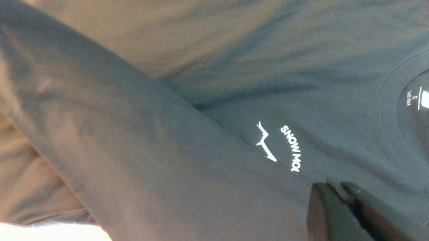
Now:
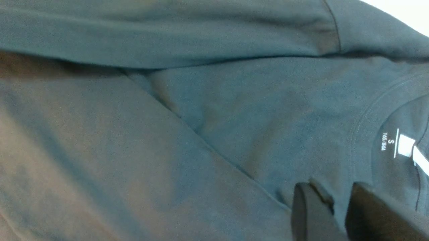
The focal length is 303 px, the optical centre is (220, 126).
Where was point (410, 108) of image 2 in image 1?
out of view
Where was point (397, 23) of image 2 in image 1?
out of view
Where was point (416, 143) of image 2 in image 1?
out of view
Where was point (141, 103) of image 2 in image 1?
[211, 132]
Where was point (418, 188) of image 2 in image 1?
out of view
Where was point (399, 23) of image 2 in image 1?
out of view
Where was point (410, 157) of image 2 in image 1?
out of view
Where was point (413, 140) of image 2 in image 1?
out of view
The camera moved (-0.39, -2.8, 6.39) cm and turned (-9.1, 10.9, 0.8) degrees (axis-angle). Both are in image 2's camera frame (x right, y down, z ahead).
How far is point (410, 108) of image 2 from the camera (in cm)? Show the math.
Match in image 1: out of view, so can't triangulate
Estimated depth ≈ 31.7 cm
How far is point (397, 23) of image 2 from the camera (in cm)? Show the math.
Match in image 1: out of view, so can't triangulate
Estimated depth ≈ 33.7 cm
